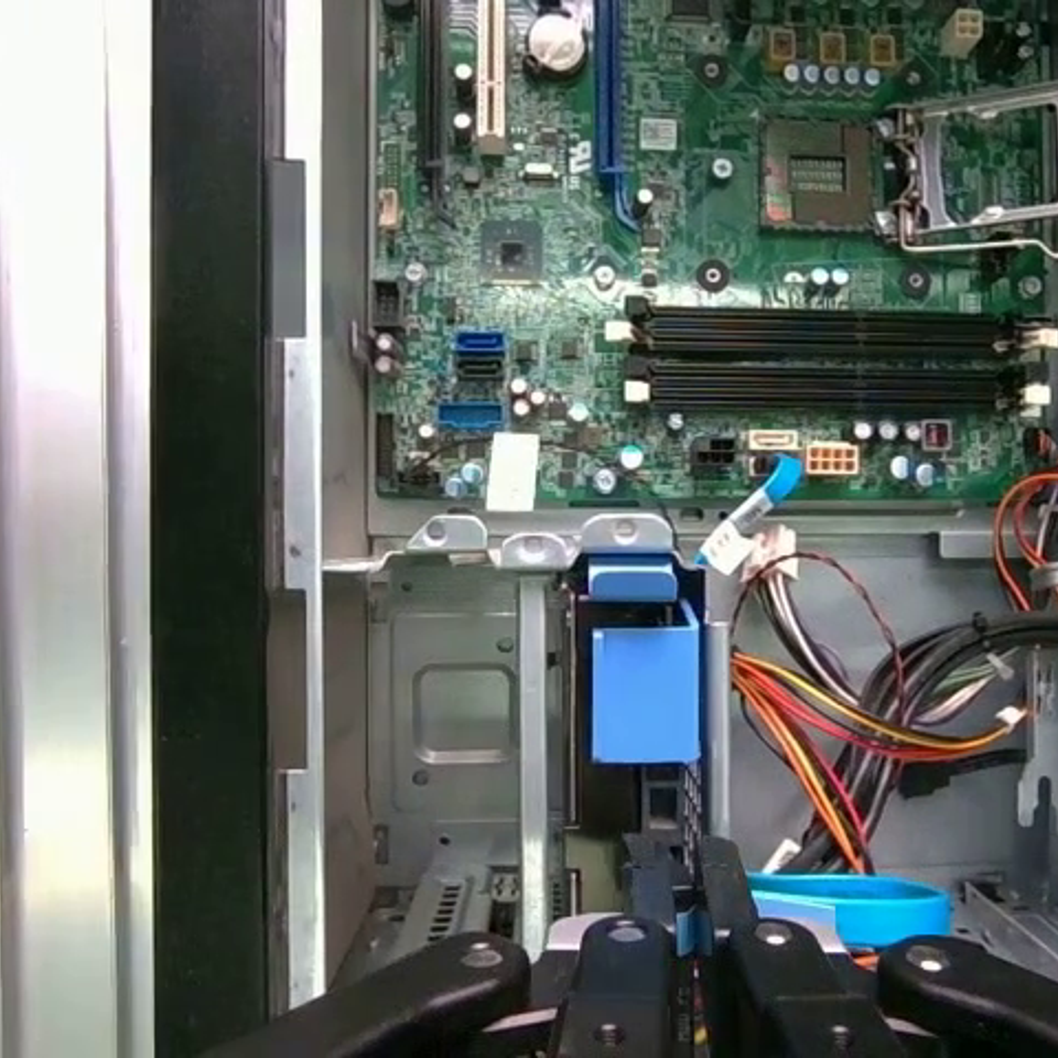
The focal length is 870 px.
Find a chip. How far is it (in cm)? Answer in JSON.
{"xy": [816, 186], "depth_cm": 31.5}
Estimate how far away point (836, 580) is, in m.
0.326
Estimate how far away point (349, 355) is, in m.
0.282
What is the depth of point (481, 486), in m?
0.303
